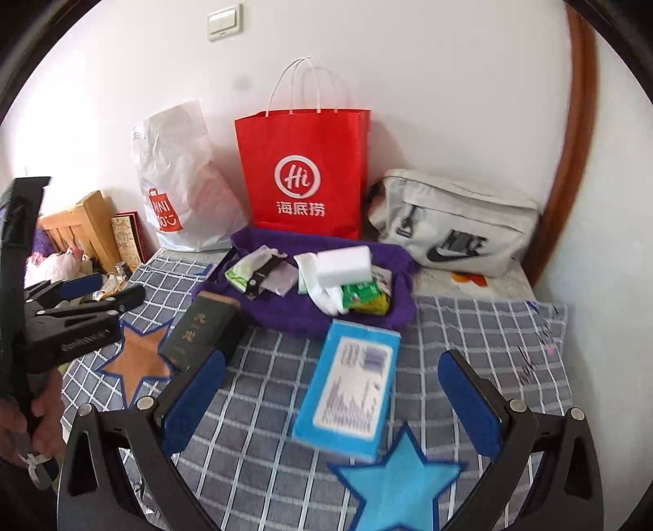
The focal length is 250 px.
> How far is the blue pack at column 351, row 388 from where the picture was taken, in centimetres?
About 25.2 cm.
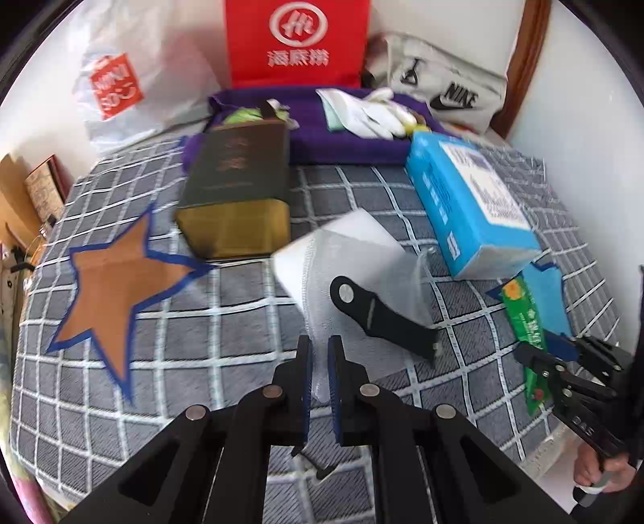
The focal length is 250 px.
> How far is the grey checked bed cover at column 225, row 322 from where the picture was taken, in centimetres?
About 16.2 cm.
